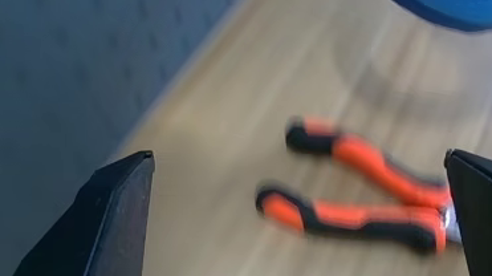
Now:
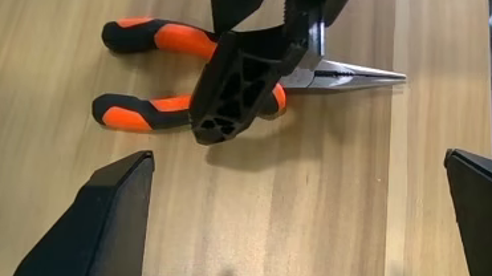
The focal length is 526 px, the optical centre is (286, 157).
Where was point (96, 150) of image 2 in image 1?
[245, 232]
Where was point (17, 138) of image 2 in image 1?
[180, 198]
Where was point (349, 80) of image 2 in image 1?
out of view
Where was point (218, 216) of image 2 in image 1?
out of view
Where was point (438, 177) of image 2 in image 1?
out of view
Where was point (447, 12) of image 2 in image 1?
out of view
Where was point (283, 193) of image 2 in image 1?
out of view
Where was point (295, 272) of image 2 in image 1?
out of view
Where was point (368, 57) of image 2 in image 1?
out of view
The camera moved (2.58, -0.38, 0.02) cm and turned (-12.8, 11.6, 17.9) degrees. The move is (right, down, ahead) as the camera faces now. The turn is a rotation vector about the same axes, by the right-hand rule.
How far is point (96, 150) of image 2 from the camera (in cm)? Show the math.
Same point in image 1: (245, 232)
Lens distortion: small
Without the rotation = (245, 232) rotated by (12.8, -11.6, -17.9) degrees = (144, 142)
Disparity in x = 144 − 96 = 48 px
Pixels from centre = 144 − 286 = -142 px
Depth = (focal length × move right − pixels from centre × move ahead) ÷ disparity = (526 × 2.58 − (-142) × 0.02) ÷ 48 = (1357.08 − (-2.84)) ÷ 48 = 1359.92 ÷ 48 = 28.3 cm
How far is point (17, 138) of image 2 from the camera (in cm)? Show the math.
Same point in image 1: (180, 198)
Lens distortion: small
Without the rotation = (180, 198) rotated by (12.8, -11.6, -17.9) degrees = (65, 130)
Disparity in x = 65 − 17 = 48 px
Pixels from centre = 65 − 286 = -221 px
Depth = (focal length × move right − pixels from centre × move ahead) ÷ disparity = (526 × 2.58 − (-221) × 0.02) ÷ 48 = (1357.08 − (-4.42)) ÷ 48 = 1361.5 ÷ 48 = 28.4 cm
